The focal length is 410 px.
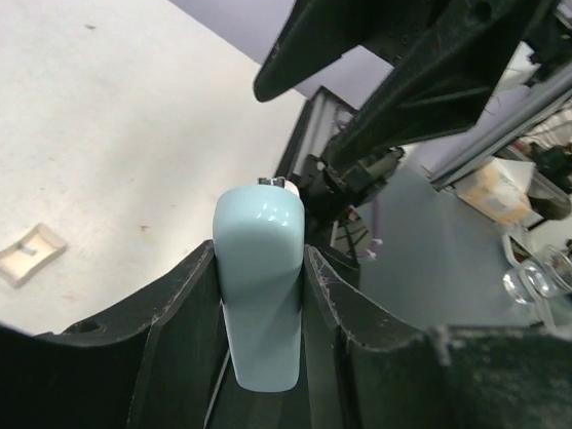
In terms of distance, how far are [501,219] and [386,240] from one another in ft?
1.21

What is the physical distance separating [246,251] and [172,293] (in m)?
0.03

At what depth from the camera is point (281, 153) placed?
0.61 meters

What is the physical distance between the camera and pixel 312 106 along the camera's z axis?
733 millimetres

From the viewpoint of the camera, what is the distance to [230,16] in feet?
2.30

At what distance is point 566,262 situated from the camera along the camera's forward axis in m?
0.73

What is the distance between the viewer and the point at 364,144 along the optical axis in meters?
0.17

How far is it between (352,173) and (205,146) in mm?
196

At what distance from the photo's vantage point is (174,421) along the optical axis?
8.4 cm

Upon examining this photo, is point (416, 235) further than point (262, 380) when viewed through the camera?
Yes

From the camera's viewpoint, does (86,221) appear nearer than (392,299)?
Yes

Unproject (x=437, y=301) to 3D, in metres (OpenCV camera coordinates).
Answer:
(0.231, 0.132, 0.622)

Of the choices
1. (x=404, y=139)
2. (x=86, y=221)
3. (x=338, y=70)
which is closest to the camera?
(x=404, y=139)

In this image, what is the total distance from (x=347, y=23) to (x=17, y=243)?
12.39 inches

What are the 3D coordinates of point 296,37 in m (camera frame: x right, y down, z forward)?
(0.005, -0.085, 0.192)

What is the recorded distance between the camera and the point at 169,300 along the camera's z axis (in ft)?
0.29

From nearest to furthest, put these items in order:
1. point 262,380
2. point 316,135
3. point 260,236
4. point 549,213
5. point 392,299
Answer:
point 260,236 < point 262,380 < point 392,299 < point 316,135 < point 549,213

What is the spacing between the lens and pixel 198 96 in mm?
573

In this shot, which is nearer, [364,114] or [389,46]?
[364,114]

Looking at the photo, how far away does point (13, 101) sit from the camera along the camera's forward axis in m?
0.41

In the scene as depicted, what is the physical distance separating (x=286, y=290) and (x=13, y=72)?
1.499 ft

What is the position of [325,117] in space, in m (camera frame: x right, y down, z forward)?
(0.070, -0.175, 0.728)

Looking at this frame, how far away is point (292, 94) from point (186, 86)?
214mm
